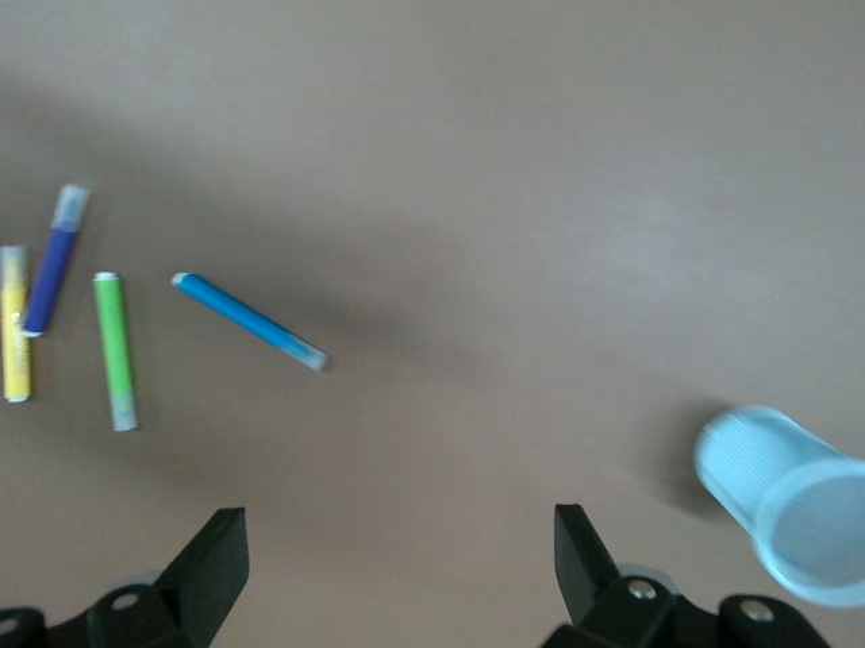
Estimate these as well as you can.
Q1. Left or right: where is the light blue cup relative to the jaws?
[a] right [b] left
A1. a

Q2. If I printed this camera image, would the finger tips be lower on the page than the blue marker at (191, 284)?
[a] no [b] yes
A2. b

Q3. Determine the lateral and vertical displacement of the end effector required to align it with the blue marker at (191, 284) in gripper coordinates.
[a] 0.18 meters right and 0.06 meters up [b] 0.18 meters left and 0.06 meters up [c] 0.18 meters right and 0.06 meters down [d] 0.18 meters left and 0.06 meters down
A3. b

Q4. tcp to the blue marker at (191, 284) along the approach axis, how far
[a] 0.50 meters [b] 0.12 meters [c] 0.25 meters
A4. c

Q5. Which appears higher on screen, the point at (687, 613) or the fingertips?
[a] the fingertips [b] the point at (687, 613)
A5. a

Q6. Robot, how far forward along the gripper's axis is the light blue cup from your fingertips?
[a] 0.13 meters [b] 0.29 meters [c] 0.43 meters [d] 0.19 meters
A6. a

